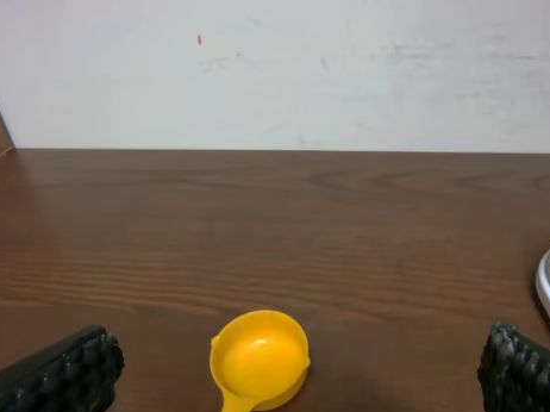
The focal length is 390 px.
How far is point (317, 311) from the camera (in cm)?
32.0
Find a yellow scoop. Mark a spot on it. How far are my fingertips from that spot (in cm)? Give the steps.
Where the fingertips would meet: pixel (300, 351), depth: about 9.5 cm
Yellow scoop: pixel (260, 345), depth: about 28.0 cm
Forward = object depth - fingertip depth = 28.0 - 9.5 = 18.5 cm
Right of the fingertips: about -3.1 cm
Down from the fingertips: about 6.1 cm
Straight-line distance = sqrt(forward^2 + right^2 + down^2) = sqrt(18.5^2 + (-3.1)^2 + 6.1^2) = 19.7 cm
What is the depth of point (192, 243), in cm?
40.7
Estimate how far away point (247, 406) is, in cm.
23.1
